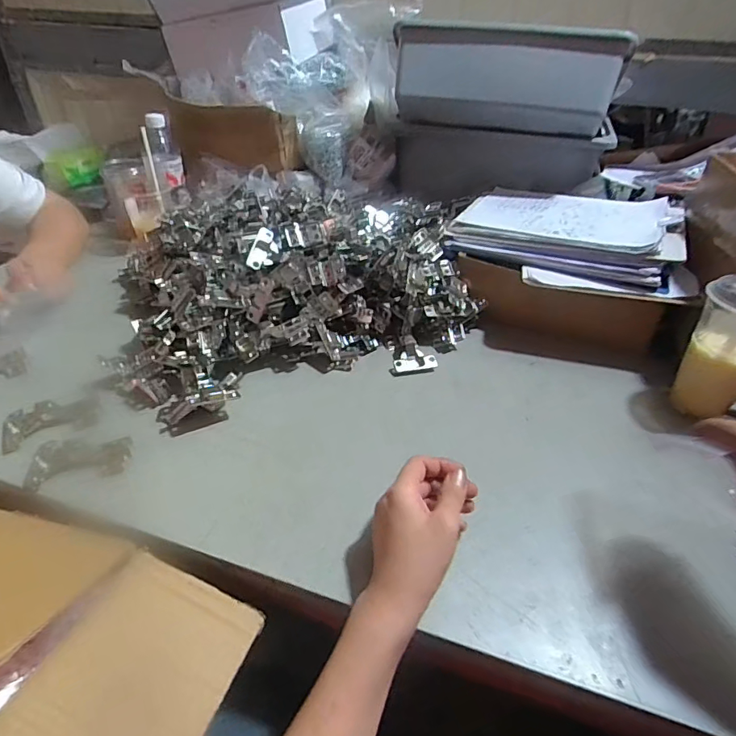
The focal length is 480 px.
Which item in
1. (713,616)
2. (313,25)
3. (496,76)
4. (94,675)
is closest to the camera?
(94,675)

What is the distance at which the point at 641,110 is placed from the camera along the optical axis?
3.779ft

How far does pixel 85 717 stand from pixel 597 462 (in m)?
0.496

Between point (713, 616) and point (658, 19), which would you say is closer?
point (713, 616)

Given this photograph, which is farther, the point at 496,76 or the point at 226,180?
the point at 226,180

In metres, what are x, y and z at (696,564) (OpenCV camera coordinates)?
(0.292, 0.174, 0.423)

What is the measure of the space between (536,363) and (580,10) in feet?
2.297

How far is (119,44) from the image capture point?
1.210m

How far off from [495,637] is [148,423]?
412 millimetres

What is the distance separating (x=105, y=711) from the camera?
320 millimetres

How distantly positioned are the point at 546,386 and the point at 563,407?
0.042 metres

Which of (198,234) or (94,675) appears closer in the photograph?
(94,675)

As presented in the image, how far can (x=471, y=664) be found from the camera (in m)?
0.376

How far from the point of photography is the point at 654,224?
69.4cm

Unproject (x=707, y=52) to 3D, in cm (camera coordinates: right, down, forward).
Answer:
(59.0, -55.0, 83.0)

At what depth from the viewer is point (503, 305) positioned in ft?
2.294

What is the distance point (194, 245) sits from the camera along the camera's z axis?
692 mm

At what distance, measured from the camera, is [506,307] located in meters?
0.697

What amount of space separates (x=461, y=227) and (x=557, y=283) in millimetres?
169

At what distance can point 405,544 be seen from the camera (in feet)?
1.203

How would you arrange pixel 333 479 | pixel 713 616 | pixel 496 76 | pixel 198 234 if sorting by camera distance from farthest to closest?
pixel 496 76 → pixel 198 234 → pixel 333 479 → pixel 713 616

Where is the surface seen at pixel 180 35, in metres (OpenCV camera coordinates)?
(-0.360, -0.638, 0.915)

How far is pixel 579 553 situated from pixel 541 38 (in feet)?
2.536
